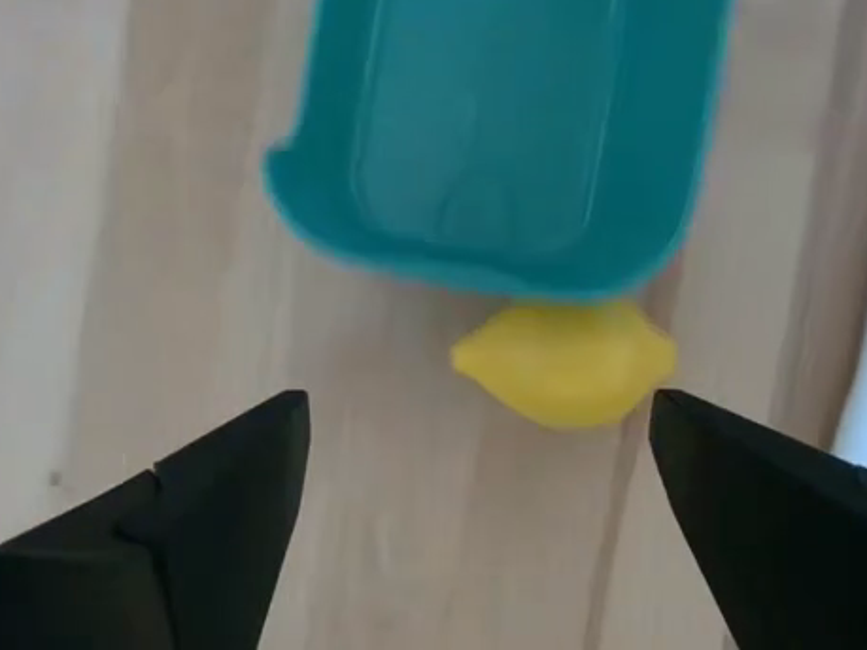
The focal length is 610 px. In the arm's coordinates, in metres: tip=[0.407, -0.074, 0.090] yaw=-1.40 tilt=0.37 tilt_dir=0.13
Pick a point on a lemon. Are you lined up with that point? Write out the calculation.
Lemon: pixel (563, 363)
Where the gripper would land: (456, 380)
Gap right in the picture ~ 0.027 m
Gap up in the picture ~ 0.008 m
Picture right, in the arm's axes = (cos(yaw), sin(yaw)) = (cos(-1.40), sin(-1.40)) = (0.170, -0.985)
Picture up, in the arm's axes = (-sin(yaw), cos(yaw)) = (0.985, 0.170)
Move = gap right * picture right + gap up * picture up = 0.027 * (0.170, -0.985) + 0.008 * (0.985, 0.170) = (0.012, -0.025) m
Goal = tip + move = (0.407, -0.074) + (0.012, -0.025) = (0.419, -0.099) m
Length of the move = sqrt(0.012**2 + (-0.025)**2) = 0.028 m
Lined up (within 0.02 m)? 0.028 >= 0.02, so no
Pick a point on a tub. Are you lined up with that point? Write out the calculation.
Tub: pixel (503, 131)
Where the gripper would land: (456, 380)
Gap right in the picture ~ 0.015 m
Gap up in the picture ~ 0.081 m
Picture right, in the arm's axes = (cos(yaw), sin(yaw)) = (cos(-1.40), sin(-1.40)) = (0.170, -0.985)
Picture up, in the arm's axes = (-sin(yaw), cos(yaw)) = (0.985, 0.170)
Move = gap right * picture right + gap up * picture up = 0.015 * (0.170, -0.985) + 0.081 * (0.985, 0.170) = (0.082, -0.001) m
Goal = tip + move = (0.407, -0.074) + (0.082, -0.001) = (0.489, -0.075) m
Length of the move = sqrt(0.082**2 + (-0.001)**2) = 0.082 m
Lined up (within 0.02 m)? 0.082 >= 0.02, so no
